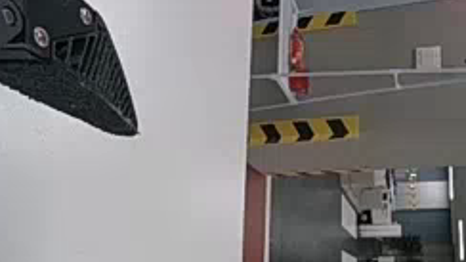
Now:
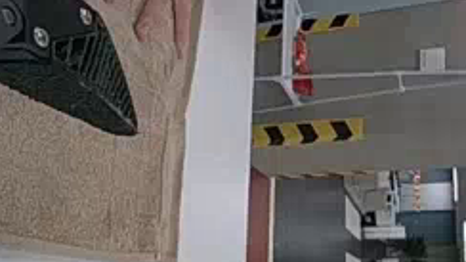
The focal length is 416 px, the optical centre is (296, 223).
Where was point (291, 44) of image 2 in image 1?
[287, 42]
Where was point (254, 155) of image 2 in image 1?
[251, 153]
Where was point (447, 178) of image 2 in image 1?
[443, 177]
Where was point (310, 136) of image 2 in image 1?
[306, 134]
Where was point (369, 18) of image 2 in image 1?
[364, 16]
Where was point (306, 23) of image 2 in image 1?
[302, 21]
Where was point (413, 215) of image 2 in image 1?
[409, 213]
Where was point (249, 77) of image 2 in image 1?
[246, 75]
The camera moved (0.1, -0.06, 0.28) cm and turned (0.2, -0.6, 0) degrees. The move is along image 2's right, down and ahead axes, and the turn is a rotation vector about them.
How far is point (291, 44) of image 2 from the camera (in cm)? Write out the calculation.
Same point in image 1: (287, 42)
Lens distortion: small
Without the rotation = (287, 42) rotated by (-0.2, 0.6, 0) degrees = (291, 44)
Parallax in x = 291 - 291 = 0 px, too small to triangulate
Depth ≈ 206.2 cm
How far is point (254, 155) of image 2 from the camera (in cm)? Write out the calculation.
Same point in image 1: (251, 153)
Lens distortion: small
Without the rotation = (251, 153) rotated by (-0.2, 0.6, 0) degrees = (255, 155)
Parallax in x = 255 - 254 = 1 px, too small to triangulate
Depth ≈ 258.1 cm
